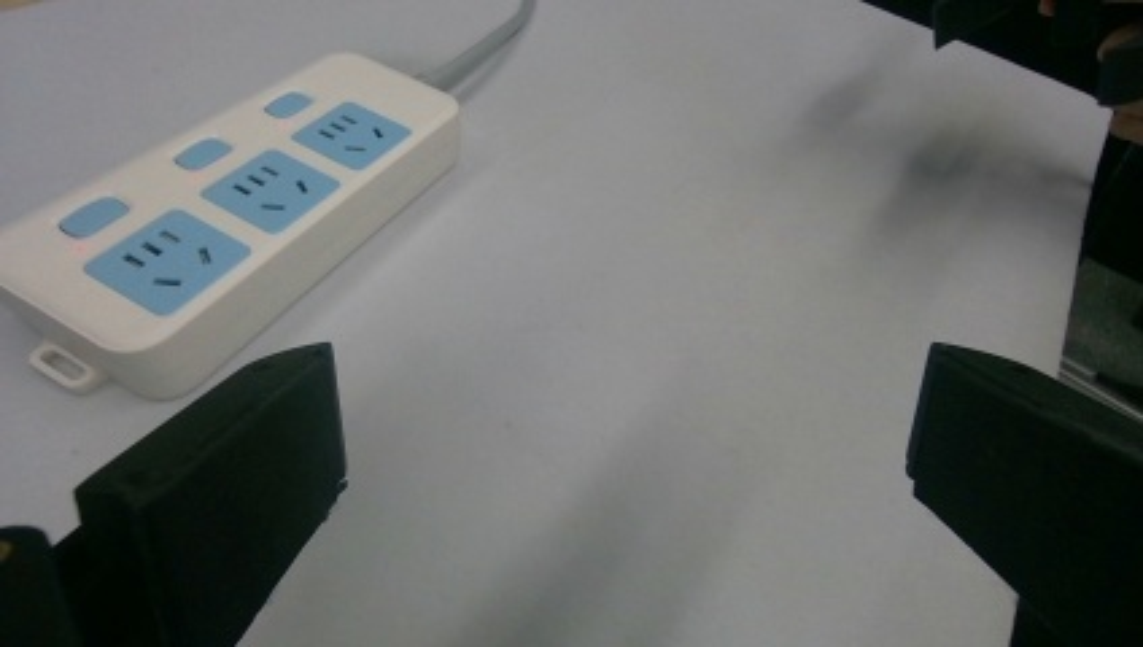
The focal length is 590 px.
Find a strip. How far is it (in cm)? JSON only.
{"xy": [230, 214], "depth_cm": 19.7}
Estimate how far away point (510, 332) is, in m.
0.23
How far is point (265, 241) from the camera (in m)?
0.19
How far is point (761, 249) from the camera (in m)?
0.28
